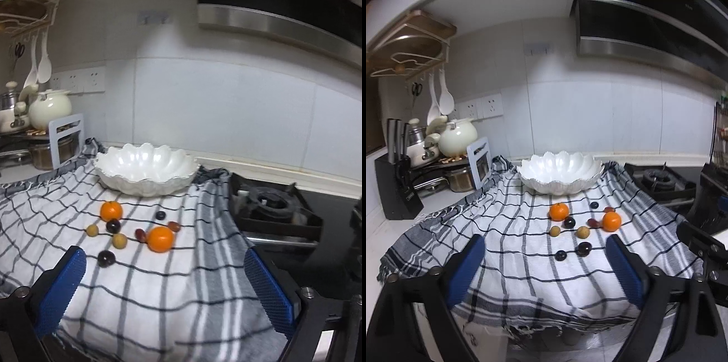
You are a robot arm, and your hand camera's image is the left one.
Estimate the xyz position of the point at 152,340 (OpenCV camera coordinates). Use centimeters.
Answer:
(-3.1, 18.9, 20.0)

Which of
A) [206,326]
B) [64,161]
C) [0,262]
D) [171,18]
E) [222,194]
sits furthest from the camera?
[64,161]

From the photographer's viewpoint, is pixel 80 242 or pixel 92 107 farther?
pixel 92 107

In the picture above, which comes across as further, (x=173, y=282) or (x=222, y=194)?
(x=222, y=194)

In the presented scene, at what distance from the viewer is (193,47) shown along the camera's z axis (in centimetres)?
57.3

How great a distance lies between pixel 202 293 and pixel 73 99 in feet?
2.50

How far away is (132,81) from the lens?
0.64 meters

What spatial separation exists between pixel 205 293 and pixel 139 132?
1.901 feet

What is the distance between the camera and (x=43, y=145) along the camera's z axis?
22.31 inches

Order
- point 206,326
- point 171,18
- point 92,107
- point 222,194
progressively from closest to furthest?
point 206,326
point 222,194
point 171,18
point 92,107

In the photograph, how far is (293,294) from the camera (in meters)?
0.07

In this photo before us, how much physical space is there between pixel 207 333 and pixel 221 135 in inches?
22.86

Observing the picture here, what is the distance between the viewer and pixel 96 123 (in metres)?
0.72

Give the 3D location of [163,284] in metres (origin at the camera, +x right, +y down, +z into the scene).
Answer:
(-0.023, 0.152, 0.285)

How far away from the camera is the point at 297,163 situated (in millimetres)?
672

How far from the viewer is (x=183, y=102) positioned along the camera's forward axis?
652mm

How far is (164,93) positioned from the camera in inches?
25.51

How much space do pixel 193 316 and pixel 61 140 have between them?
62.5 centimetres

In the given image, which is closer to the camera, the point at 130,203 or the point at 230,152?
the point at 130,203

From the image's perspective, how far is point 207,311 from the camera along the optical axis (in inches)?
9.54

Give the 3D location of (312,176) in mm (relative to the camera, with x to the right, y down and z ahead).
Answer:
(473, -19, 661)

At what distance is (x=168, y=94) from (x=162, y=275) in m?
0.55

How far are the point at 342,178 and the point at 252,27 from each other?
625 mm
